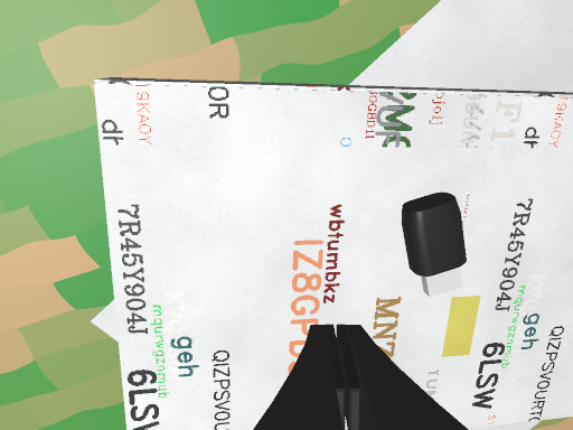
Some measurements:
Tell me the horizontal and vertical moves to align the end effector with the plug at (434, 241). In millimeters, please. Roughly is fine. Format: JSON Positive means right and up. Answer: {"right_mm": 37, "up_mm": 19}
From fingertips to the spot at pixel (280, 212), what's the distance? In millimeters, please. Roughly is fine. Format: JSON Answer: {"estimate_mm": 50}
The gripper needs to line up with the spot at pixel (268, 30); what side-to-side move does that take? In millimeters, please. Roughly is fine. Format: JSON Positive means right. Answer: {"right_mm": -21}
Out of the book at (323, 242) and the spot at pixel (501, 102), which is closer to the end effector? Format: JSON Answer: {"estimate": "book at (323, 242)"}
How far does the hand need to go straight ahead to be even with the plug at (434, 241)? In millimeters, please. Roughly is fine. Format: JSON Answer: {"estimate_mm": 36}
